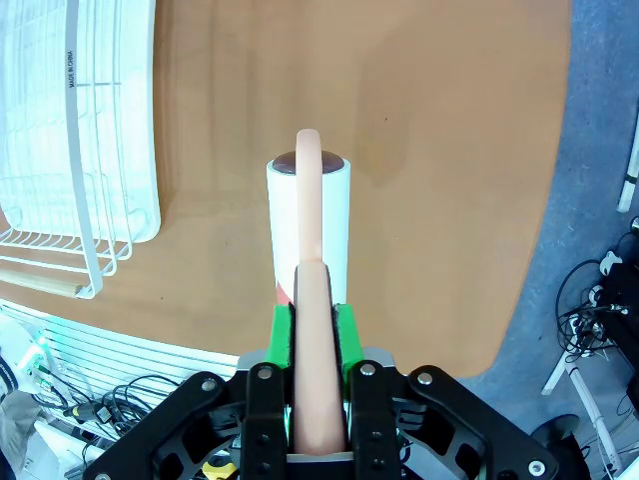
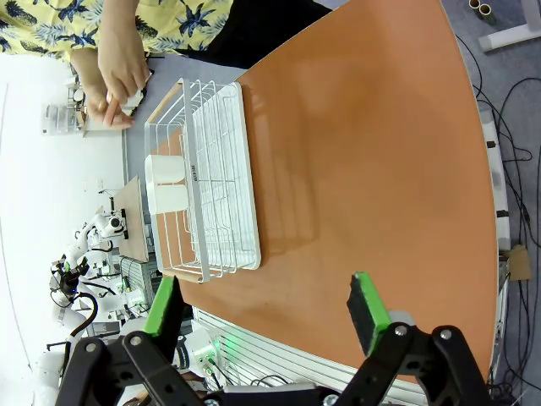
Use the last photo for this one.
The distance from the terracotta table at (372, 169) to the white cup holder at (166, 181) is 55 cm.
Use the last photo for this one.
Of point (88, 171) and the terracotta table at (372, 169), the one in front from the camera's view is the terracotta table at (372, 169).
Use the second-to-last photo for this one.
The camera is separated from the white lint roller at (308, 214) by 17 cm.
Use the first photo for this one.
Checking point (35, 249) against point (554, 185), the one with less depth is point (35, 249).
